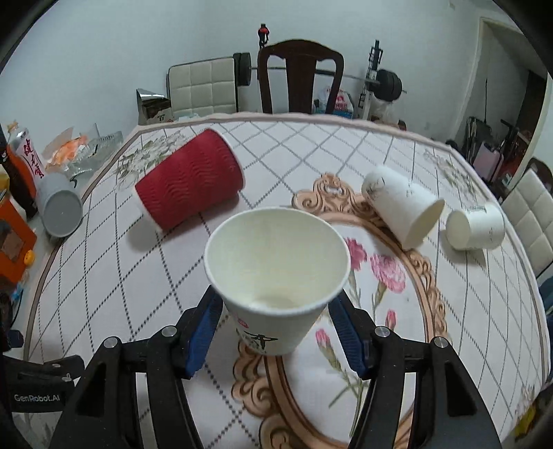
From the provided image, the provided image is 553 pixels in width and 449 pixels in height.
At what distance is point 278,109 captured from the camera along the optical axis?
194.4cm

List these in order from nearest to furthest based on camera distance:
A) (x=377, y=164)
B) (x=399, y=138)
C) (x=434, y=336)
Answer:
(x=434, y=336), (x=377, y=164), (x=399, y=138)

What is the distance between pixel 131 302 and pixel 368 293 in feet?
0.76

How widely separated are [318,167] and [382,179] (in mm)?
114

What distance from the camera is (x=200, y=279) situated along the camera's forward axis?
0.628ft

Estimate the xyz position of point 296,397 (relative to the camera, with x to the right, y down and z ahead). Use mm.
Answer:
(17, 126, 129)

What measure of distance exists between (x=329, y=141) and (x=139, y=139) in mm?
426

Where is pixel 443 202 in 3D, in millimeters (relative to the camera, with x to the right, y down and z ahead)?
(186, -36, 178)

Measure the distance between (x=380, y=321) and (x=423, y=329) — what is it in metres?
0.05

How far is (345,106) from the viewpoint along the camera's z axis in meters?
1.58

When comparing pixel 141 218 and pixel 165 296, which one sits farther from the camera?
pixel 141 218

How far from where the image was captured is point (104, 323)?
0.499 ft

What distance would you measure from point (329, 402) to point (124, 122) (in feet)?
3.47

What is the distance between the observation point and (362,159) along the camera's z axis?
332 mm

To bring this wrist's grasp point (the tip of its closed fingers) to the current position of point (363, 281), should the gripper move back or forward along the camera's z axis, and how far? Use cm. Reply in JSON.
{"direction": "forward", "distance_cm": 6.3}

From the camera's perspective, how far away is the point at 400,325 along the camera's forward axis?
0.535ft

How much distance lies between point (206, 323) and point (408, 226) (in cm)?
19.6

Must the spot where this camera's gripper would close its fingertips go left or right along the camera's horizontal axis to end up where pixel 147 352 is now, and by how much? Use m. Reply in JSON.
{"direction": "left", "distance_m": 0.046}

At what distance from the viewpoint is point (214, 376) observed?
0.452 ft

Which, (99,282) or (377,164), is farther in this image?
(377,164)

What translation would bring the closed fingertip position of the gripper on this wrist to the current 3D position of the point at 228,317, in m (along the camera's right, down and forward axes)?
(-0.041, 0.034, 0.041)

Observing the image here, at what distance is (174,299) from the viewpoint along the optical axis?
0.581 feet

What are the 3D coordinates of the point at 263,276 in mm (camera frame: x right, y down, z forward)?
(-8, 28, 142)

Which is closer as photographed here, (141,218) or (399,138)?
(141,218)

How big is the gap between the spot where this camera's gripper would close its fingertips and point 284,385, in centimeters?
8.1

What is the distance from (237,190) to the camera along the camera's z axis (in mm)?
236

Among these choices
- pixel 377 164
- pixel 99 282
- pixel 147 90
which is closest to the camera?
pixel 99 282
